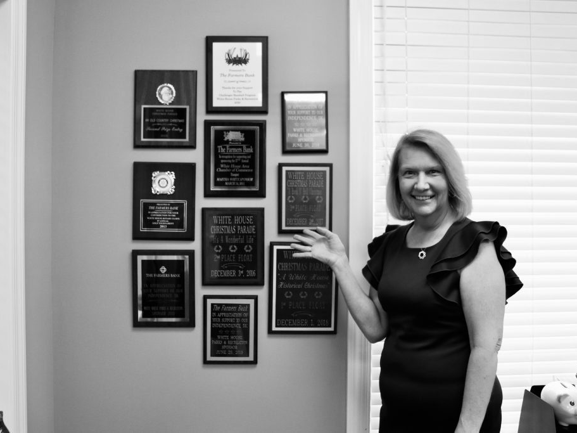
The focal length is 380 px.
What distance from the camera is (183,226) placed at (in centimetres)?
161

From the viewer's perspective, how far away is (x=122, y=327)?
1607mm

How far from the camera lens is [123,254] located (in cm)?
161

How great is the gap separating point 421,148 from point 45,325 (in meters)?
1.61

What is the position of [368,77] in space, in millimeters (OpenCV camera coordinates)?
(336, -586, 1633)

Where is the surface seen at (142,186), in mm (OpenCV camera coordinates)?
(-618, -129, 1605)

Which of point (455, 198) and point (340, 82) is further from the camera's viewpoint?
point (340, 82)

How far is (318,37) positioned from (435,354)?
4.31 ft

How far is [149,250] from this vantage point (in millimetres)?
1606

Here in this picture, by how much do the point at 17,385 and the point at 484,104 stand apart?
2146 mm

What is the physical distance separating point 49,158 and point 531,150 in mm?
2083

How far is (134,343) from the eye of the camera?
5.28 ft

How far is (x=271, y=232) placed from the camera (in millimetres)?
1640

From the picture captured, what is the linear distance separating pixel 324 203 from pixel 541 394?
3.57 ft

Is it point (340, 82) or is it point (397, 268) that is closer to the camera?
point (397, 268)

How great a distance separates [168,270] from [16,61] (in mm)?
945

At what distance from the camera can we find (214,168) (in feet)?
5.31

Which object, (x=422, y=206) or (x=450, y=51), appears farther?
(x=450, y=51)

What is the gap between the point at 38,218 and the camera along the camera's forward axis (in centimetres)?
150

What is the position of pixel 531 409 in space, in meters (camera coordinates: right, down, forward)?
(0.90, 0.72, 1.46)

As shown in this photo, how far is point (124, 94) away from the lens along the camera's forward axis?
5.29ft
